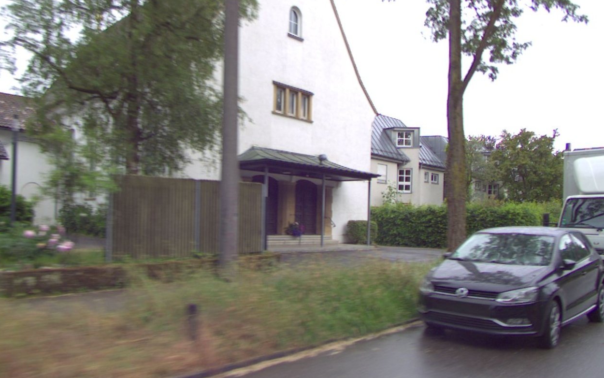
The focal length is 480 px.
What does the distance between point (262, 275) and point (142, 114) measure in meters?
5.81

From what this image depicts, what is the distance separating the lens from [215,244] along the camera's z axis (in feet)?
34.0

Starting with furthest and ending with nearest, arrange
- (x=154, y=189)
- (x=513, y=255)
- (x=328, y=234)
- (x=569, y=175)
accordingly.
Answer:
(x=328, y=234), (x=569, y=175), (x=154, y=189), (x=513, y=255)

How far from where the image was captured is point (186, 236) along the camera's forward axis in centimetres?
983

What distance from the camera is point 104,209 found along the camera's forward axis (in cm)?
841

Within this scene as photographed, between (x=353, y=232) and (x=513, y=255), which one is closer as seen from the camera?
(x=513, y=255)

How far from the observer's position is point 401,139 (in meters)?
38.9

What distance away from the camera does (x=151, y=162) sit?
10.5 metres

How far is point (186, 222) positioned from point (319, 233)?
12701mm

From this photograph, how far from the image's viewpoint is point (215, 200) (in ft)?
34.1

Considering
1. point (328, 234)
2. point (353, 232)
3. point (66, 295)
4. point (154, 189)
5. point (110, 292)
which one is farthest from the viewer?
point (353, 232)

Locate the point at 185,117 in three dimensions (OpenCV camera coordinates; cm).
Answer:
(-278, -164, 1123)

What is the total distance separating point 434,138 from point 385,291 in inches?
1468

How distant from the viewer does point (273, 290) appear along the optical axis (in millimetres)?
7089

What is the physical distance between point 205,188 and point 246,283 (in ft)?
14.3

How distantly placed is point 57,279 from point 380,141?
29148 millimetres

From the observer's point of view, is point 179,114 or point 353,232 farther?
point 353,232

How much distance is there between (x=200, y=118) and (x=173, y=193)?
2.78 meters

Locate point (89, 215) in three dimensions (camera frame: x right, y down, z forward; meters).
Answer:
(-4.04, 0.48, 8.68)

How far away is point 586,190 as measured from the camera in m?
12.3

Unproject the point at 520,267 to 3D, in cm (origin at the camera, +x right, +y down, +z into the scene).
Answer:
(273, 97, 645)

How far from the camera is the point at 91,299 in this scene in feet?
23.3

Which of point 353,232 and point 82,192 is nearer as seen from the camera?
point 82,192
